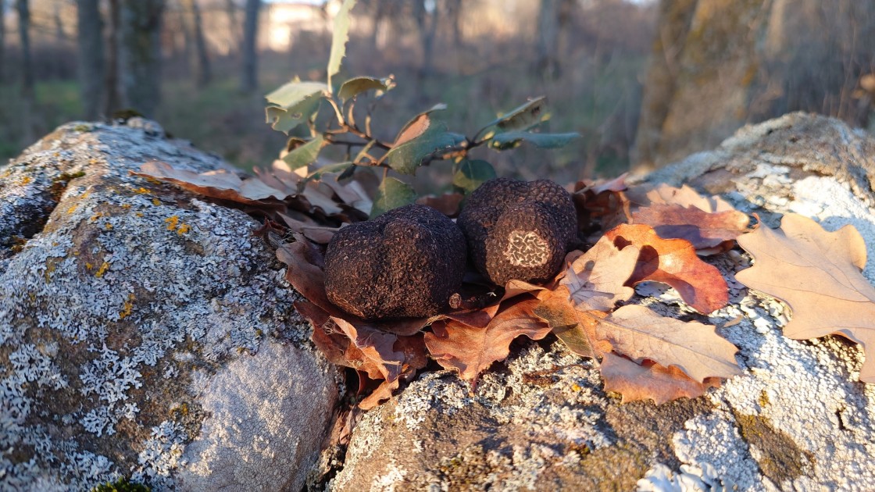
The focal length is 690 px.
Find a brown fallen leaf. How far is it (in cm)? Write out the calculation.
Pixel: (214, 183)
Edge pixels: (132, 172), (284, 197)
Span in the image = √((284 − 132)² + (197 − 172)²) = 154 px
Physical span ≈ 6.2 cm
Distance = focal length × physical span / span in the image = 690 × 6.2 / 154 = 27.8 cm
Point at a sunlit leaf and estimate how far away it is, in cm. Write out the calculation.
Pixel: (532, 139)
Edge pixels: (489, 142), (580, 137)
Span in the image = √((580 − 489)² + (142 − 137)²) = 91 px
Physical span ≈ 4.0 cm
Distance = focal length × physical span / span in the image = 690 × 4.0 / 91 = 30.3 cm
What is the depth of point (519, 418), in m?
0.227
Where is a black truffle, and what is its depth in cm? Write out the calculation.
Pixel: (396, 265)
Edge pixels: (325, 280), (465, 247)
Span in the image = √((465 − 325)² + (280 − 247)²) = 144 px
Physical span ≈ 5.0 cm
Distance = focal length × physical span / span in the image = 690 × 5.0 / 144 = 24.0 cm
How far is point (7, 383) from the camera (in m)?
0.216
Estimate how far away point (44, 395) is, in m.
0.220
